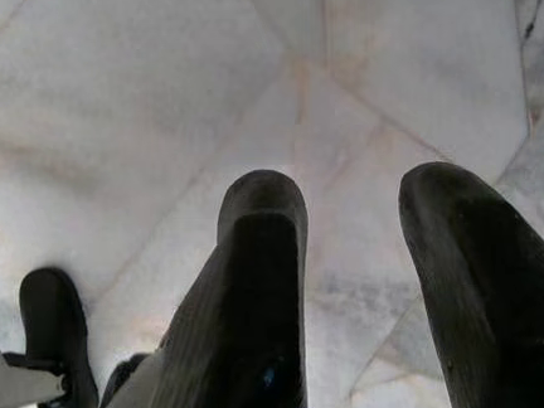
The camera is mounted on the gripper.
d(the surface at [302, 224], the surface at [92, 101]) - 60 centimetres
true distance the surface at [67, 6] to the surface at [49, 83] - 10 centimetres
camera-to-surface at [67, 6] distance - 63 centimetres
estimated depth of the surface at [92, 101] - 63 centimetres
